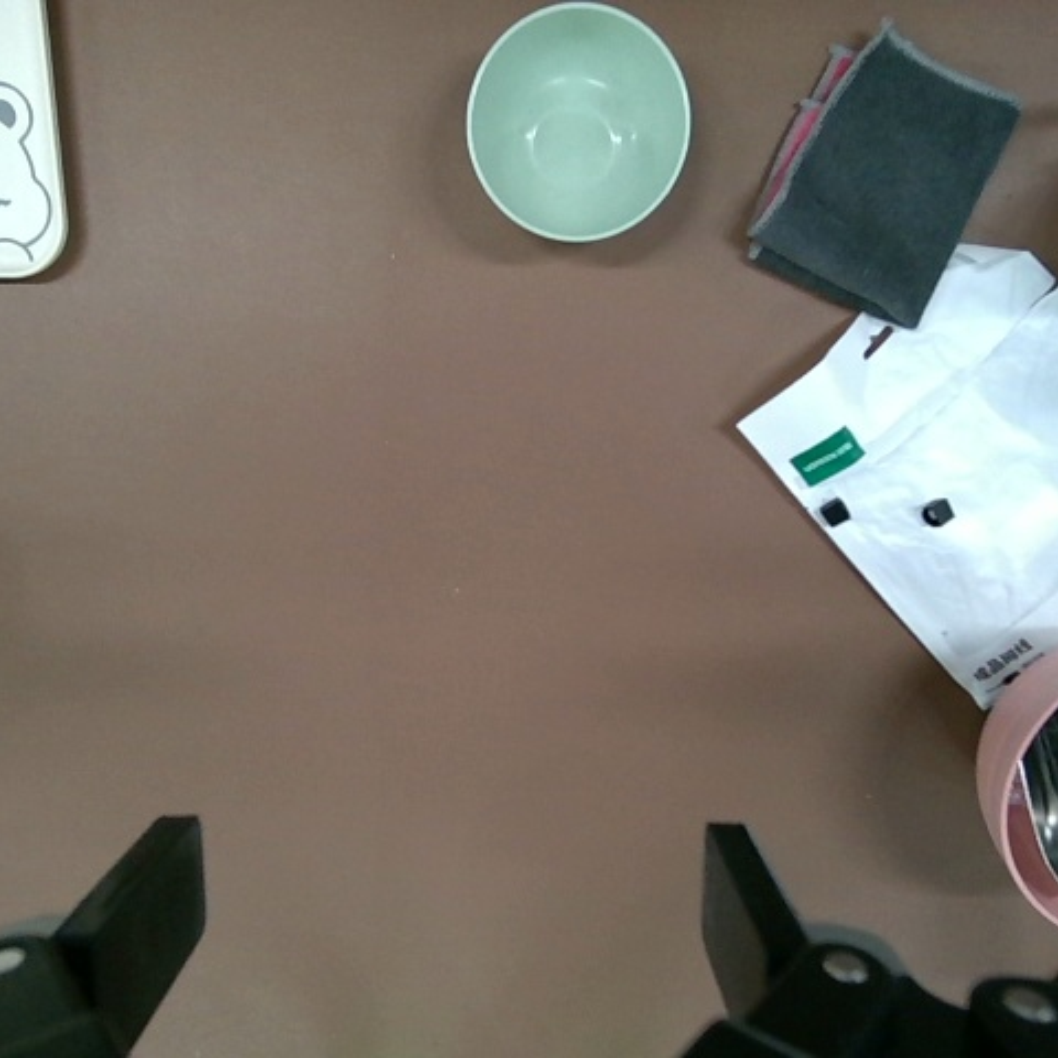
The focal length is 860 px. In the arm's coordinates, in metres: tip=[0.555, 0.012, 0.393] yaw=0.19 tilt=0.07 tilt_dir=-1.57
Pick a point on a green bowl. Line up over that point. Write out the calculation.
Green bowl: at (578, 104)
Going straight down, the gripper lands at: (501, 515)
Gap right in the picture ~ 0.048 m
Gap up in the picture ~ 0.241 m
Picture right, in the arm's axes = (cos(yaw), sin(yaw)) = (cos(0.19), sin(0.19)) = (0.982, 0.189)
Picture up, in the arm's axes = (-sin(yaw), cos(yaw)) = (-0.189, 0.982)
Move = gap right * picture right + gap up * picture up = 0.048 * (0.982, 0.189) + 0.241 * (-0.189, 0.982) = (0.002, 0.246) m
Target = tip + move = (0.555, 0.012) + (0.002, 0.246) = (0.557, 0.258) m
Length of the move = sqrt(0.002**2 + 0.246**2) = 0.246 m
Lined up before the move (within 0.02 m)? 0.246 >= 0.02, so no
